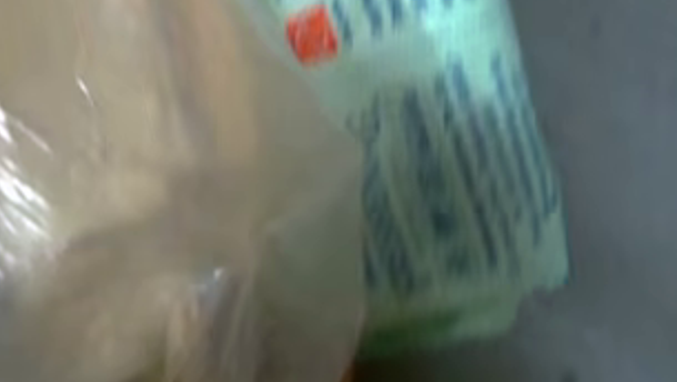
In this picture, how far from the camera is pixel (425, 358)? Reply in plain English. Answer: 114 mm.
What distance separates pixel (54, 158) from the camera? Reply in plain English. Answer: Around 103 mm.
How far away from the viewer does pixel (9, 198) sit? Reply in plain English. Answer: Around 104 mm.
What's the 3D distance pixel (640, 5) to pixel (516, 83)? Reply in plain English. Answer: Around 19 mm.
